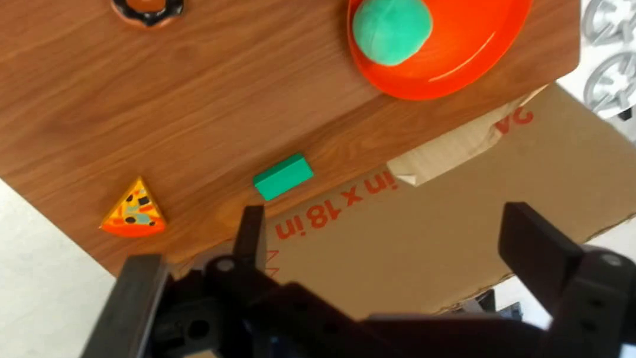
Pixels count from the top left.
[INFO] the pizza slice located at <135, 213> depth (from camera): 0.432 metres.
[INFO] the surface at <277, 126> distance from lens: 0.435 metres.
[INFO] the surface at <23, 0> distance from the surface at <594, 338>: 0.394 metres.
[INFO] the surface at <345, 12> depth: 0.384 metres.
